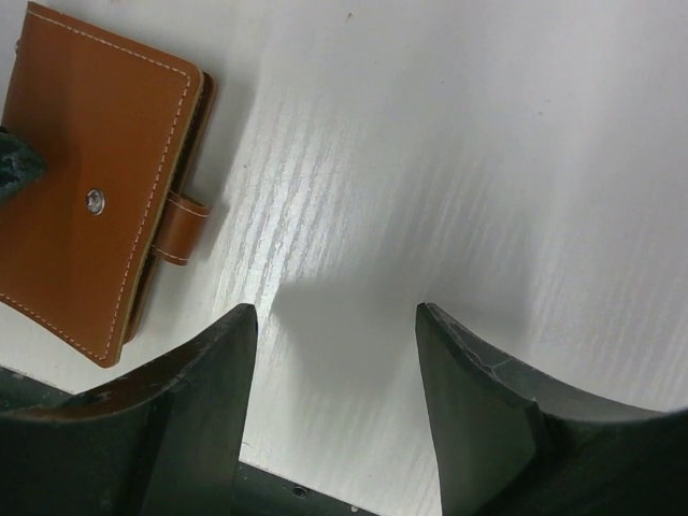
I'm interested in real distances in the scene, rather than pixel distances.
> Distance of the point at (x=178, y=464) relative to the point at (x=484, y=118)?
approximately 0.122 metres
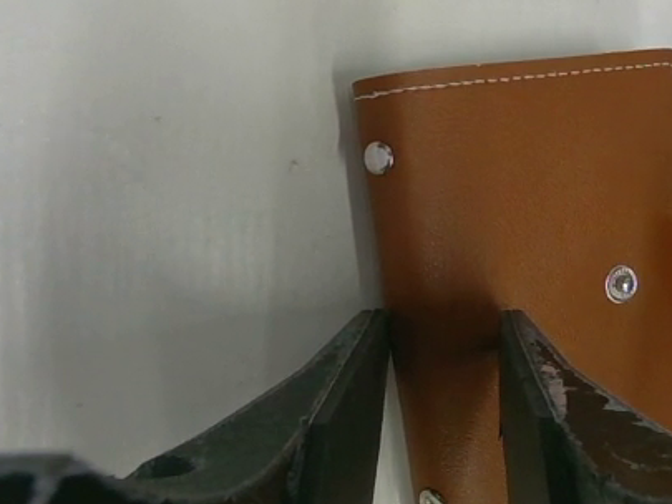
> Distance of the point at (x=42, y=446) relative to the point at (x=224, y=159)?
approximately 0.059 metres
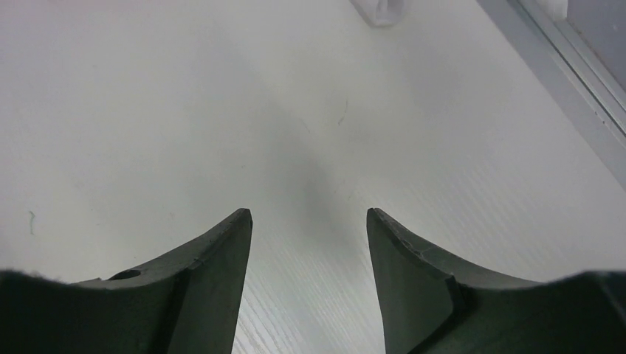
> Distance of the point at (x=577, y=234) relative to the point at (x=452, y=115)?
approximately 0.116 metres
